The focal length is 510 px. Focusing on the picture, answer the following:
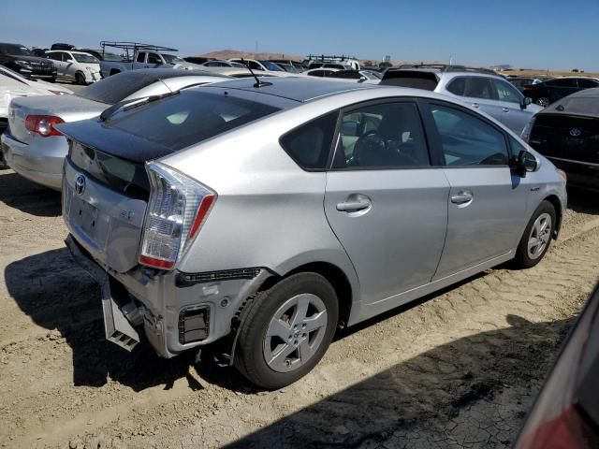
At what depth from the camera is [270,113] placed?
275 centimetres

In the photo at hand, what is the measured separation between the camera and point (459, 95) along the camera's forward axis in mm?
9125

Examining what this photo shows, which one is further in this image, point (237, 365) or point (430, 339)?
point (430, 339)

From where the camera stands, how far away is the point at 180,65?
1681cm

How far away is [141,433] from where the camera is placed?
2.52 meters

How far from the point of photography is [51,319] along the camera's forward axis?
11.3 feet

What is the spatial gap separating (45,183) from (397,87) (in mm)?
3871

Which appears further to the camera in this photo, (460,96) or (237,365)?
(460,96)

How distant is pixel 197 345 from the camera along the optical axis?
2.43 m

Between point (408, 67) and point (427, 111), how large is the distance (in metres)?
7.05

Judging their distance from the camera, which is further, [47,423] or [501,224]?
[501,224]

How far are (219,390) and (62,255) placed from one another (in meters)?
2.31

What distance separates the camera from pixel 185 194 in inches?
88.4

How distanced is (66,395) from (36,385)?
0.68 feet

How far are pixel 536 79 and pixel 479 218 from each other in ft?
84.3

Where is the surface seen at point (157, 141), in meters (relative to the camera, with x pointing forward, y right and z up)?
(2.69, -0.75, 0.44)

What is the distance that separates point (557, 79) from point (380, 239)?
71.3 feet

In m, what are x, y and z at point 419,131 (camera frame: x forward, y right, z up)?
(3.31, 0.79, 0.61)

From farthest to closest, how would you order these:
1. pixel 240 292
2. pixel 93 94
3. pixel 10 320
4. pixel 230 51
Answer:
pixel 230 51, pixel 93 94, pixel 10 320, pixel 240 292

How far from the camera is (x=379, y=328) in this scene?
3576 mm

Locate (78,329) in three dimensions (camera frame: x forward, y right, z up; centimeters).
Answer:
(333, -146, -69)

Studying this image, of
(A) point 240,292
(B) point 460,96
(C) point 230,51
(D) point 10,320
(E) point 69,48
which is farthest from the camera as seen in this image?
(C) point 230,51

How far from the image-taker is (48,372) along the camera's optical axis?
2926 millimetres
